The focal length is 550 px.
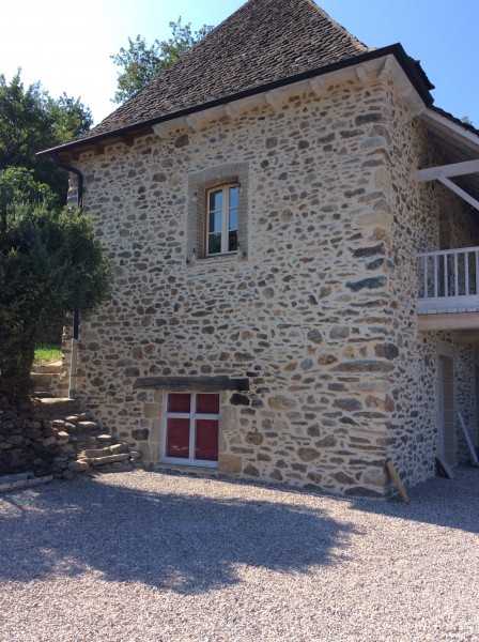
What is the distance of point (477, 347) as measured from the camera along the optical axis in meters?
11.6

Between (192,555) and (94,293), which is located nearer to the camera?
(192,555)

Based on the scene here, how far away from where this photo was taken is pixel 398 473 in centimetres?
705

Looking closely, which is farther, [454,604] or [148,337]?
[148,337]

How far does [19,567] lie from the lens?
4.12m

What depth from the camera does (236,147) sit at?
27.2 feet

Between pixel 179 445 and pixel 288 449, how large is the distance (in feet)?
6.46

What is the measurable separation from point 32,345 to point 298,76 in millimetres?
4979

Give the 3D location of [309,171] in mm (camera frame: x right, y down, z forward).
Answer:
(965, -2054, 7586)

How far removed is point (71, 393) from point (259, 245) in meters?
4.00

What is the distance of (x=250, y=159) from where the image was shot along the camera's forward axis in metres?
8.12

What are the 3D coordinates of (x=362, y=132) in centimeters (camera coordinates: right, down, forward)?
(162, -248, 723)

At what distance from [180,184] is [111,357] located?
302 cm

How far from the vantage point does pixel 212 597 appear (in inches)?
142

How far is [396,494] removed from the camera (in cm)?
689

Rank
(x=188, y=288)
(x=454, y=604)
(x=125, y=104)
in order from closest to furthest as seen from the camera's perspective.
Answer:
(x=454, y=604) < (x=188, y=288) < (x=125, y=104)

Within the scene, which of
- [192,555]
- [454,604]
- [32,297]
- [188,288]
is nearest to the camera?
[454,604]

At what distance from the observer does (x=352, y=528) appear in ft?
17.7

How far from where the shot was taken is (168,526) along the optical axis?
5242mm

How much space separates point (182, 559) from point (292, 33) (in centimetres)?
796

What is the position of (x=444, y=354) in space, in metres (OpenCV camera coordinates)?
(3.45, 0.57, 9.27)

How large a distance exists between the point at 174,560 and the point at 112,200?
6678 mm

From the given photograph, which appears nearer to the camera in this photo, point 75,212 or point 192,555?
point 192,555
